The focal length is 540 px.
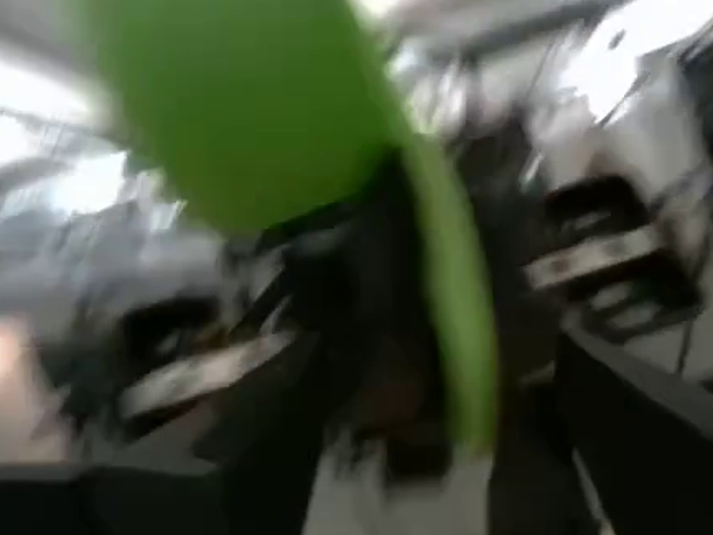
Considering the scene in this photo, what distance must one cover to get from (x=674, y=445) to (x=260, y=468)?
0.175 feet

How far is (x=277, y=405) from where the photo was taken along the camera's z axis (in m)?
0.077

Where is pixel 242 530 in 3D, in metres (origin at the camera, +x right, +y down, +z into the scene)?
(-0.014, 0.032, 0.065)

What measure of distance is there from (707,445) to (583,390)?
0.031 metres

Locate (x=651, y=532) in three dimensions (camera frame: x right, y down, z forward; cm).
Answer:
(4.1, 3.7, 7.1)

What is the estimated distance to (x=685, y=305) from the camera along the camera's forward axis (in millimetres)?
163

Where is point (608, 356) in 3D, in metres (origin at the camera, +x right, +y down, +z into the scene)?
(0.042, 0.015, 0.086)

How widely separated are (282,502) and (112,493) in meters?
0.044

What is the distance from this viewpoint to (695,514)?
62 mm

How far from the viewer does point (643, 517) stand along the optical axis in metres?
0.073

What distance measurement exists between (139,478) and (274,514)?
37 millimetres

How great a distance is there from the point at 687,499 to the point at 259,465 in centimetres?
5.4

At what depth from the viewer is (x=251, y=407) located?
0.240 ft

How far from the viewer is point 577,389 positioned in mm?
93

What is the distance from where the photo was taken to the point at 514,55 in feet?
10.724

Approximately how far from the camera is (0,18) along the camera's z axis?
8.000ft

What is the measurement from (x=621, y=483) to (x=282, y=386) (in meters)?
0.054

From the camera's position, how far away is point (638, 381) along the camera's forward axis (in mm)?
77
